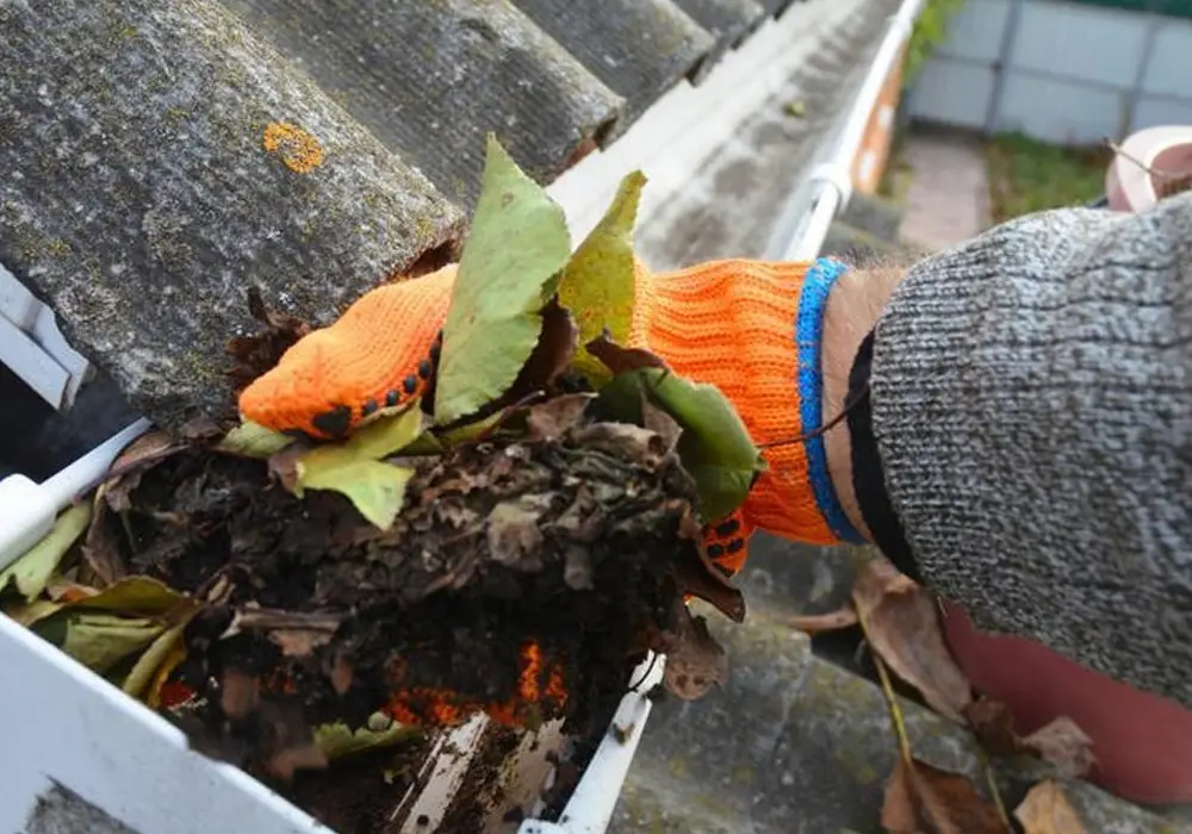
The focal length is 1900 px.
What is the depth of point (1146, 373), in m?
0.528
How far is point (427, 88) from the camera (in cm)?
77.0
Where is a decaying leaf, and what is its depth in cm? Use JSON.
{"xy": [498, 287], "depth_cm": 55.2}
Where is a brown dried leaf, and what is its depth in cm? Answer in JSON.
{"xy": [911, 636], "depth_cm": 91.2}
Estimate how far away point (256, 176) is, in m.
0.616
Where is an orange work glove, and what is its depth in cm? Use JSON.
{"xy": [669, 322], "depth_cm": 63.9}
